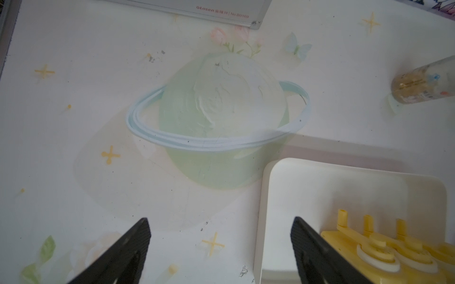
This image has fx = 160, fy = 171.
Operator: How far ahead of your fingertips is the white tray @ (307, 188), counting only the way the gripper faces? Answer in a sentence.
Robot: Only counting the approach direction, the white tray @ (307, 188) is forward of the fingertip plane by 123 millimeters.
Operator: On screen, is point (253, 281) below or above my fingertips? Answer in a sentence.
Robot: In the 2D image, point (253, 281) is below the fingertips.
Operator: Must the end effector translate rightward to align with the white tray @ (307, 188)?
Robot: yes
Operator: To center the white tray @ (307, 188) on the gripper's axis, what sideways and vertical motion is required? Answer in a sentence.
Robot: The alignment correction needed for the white tray @ (307, 188) in the gripper's own frame is 130 millimeters right and 89 millimeters down.
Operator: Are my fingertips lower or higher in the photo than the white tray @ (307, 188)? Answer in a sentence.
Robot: In the photo, the fingertips appear lower than the white tray @ (307, 188).
